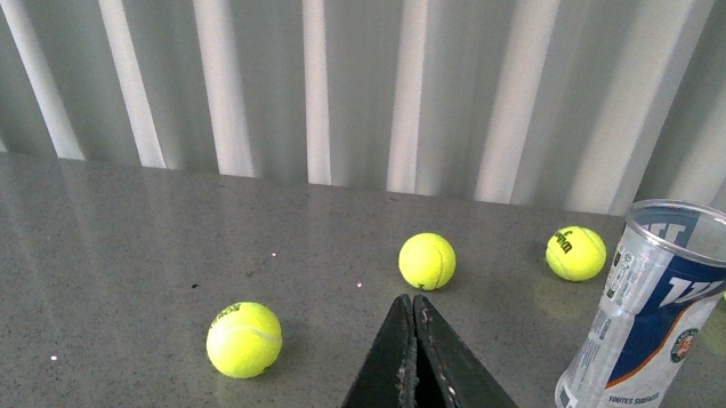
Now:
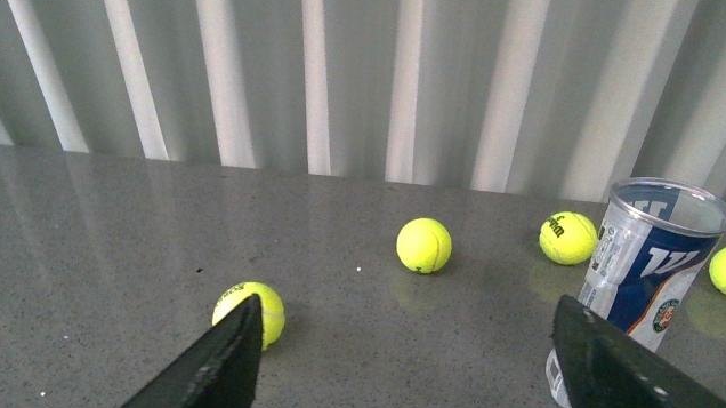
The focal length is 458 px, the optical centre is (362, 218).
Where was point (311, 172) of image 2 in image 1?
[310, 181]
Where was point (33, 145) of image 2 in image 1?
[28, 152]
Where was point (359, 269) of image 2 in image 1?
[359, 285]
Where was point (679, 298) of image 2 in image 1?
[699, 327]
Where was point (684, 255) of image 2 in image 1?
[707, 285]
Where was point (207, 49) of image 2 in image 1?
[204, 55]
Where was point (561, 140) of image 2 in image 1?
[567, 149]
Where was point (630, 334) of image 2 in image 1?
[647, 365]
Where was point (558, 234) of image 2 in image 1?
[566, 250]
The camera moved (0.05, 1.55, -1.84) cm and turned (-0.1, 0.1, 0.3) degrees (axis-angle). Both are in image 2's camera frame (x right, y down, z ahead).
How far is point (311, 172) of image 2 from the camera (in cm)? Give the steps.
In image 1: (310, 181)
Lens distortion: small
Without the rotation = (310, 181) rotated by (0.1, -0.1, -0.3) degrees = (309, 180)
Shift in y = 180 - 172 = 8 px, too small to triangulate
Depth ≈ 78.0 cm
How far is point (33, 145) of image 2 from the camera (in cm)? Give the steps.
In image 1: (28, 152)
Lens distortion: small
Without the rotation = (28, 152) rotated by (0.1, -0.1, -0.3) degrees = (26, 153)
Shift in y = 153 - 145 = 8 px, too small to triangulate
Depth ≈ 84.4 cm
